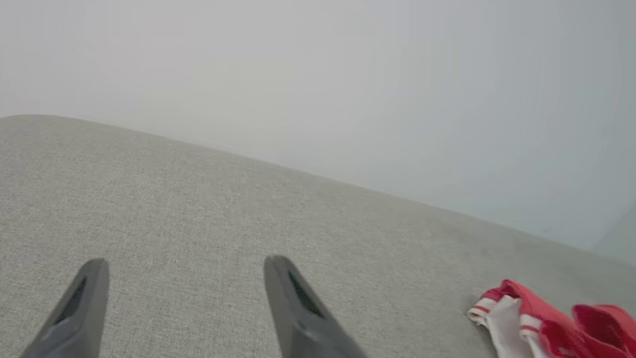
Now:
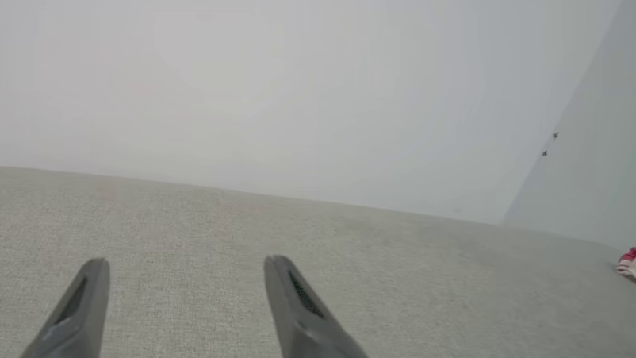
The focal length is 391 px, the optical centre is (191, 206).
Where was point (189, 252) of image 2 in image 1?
[283, 232]
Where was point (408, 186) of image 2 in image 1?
[496, 196]
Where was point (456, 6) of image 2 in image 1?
[591, 9]
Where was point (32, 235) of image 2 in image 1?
[129, 192]
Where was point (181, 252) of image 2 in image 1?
[275, 230]
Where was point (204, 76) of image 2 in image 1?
[302, 52]
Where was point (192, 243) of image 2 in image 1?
[285, 223]
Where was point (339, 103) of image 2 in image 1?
[440, 98]
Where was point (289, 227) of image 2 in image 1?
[382, 221]
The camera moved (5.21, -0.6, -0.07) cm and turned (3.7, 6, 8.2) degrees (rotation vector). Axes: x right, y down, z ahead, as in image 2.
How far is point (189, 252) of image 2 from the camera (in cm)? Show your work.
Match in image 1: (283, 232)
Lens distortion: small
Corrected for the turn = (283, 232) rotated by (-3.7, -6, -8.2) degrees = (246, 246)
Disparity in x = 246 − 189 = 57 px
Pixels from centre = 246 − 191 = 55 px
Depth = (focal length × move right − pixels from centre × move ahead) / disparity = (391 × 5.21 − 55 × (-0.07)) / 57 = (2037.11 − (-3.85)) / 57 = 2040.96 / 57 = 35.8 cm
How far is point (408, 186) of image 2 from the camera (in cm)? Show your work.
Match in image 1: (496, 196)
Lens distortion: too large to triangulate
Depth ≈ 73.7 cm
